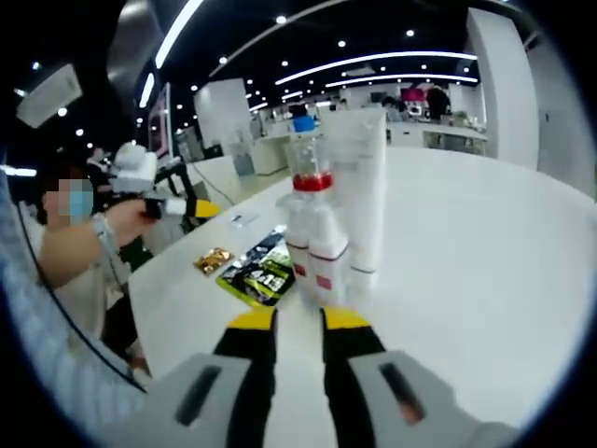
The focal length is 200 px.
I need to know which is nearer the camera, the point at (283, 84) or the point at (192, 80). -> The point at (192, 80).
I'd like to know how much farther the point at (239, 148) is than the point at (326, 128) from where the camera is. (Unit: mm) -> Roughly 3578 millimeters.
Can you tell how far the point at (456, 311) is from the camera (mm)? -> Around 149 millimeters.
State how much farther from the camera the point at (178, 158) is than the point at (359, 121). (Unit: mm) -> Estimated 347 millimeters.
